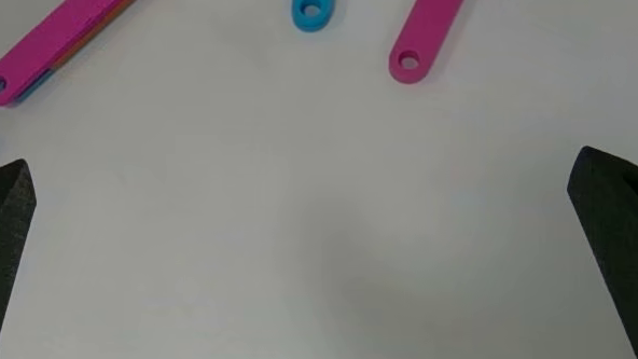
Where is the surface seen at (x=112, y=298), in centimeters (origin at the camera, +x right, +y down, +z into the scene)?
(-9.0, 5.1, 29.5)

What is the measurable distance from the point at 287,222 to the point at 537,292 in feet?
0.341

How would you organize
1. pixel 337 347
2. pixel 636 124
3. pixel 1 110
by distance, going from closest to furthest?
pixel 337 347 → pixel 636 124 → pixel 1 110

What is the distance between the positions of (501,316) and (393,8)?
0.145m

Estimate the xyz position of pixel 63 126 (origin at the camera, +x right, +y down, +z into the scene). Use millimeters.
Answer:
(-121, -25, 323)

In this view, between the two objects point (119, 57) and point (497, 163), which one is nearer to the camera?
point (497, 163)

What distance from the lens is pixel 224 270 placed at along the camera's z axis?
29.6cm

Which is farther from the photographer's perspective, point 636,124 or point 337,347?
point 636,124

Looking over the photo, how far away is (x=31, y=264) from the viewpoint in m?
0.304

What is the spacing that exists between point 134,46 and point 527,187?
0.623ft

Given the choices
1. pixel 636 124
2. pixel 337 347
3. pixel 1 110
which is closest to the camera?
pixel 337 347

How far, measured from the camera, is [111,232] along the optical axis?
30.5 cm

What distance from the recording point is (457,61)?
1.042ft

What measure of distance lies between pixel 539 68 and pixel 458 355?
12.8 cm

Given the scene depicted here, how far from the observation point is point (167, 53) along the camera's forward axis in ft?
1.085

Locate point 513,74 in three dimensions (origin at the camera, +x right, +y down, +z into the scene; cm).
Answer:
(8.3, -4.5, 31.4)

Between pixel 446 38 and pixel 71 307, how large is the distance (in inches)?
8.03

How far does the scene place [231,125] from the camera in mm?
317

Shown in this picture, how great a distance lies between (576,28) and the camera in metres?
0.318

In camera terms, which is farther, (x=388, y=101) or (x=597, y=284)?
(x=388, y=101)

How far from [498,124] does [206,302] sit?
145 mm

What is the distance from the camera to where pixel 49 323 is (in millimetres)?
294

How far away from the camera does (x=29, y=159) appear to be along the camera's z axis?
31.9 centimetres
